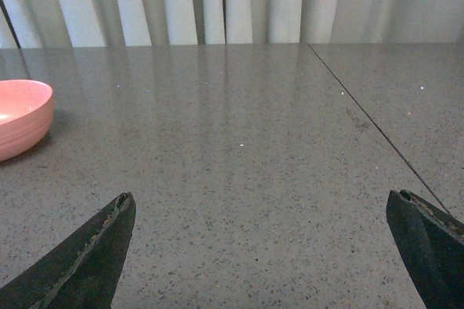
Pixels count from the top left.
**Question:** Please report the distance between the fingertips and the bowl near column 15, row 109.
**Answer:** 39.3cm

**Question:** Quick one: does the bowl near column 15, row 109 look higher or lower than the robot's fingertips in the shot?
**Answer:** higher

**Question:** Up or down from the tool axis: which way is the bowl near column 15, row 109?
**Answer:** down

